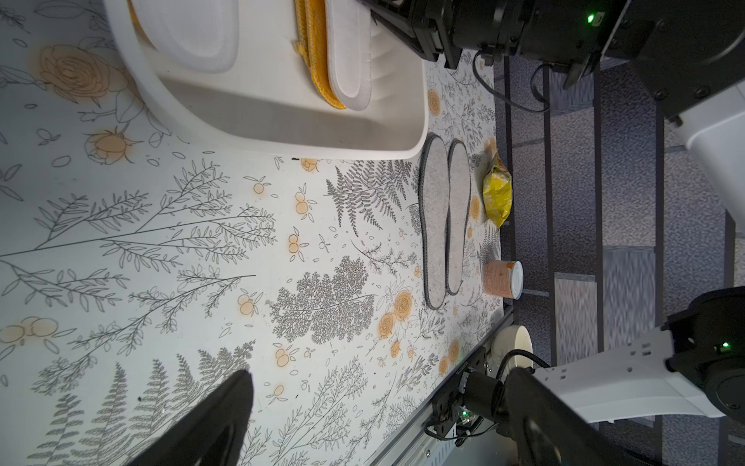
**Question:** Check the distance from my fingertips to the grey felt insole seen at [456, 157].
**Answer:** ~17.2 in

